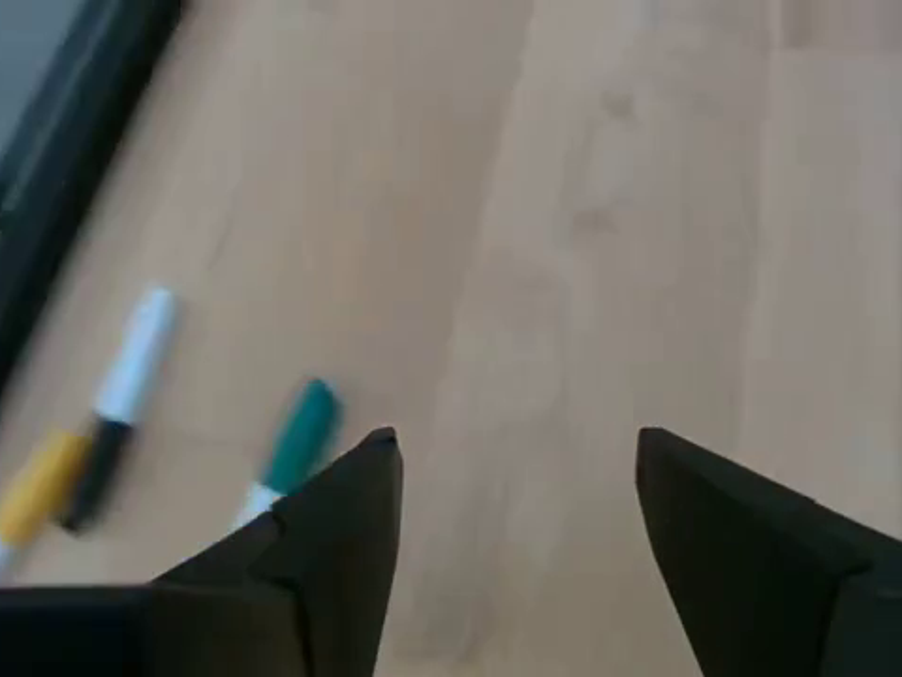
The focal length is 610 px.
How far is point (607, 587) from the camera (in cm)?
17.6
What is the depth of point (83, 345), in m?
0.23
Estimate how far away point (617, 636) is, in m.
0.17
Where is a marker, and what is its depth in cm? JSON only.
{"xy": [124, 388], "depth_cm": 21.6}
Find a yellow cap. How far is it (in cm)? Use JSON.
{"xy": [42, 488], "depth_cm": 20.9}
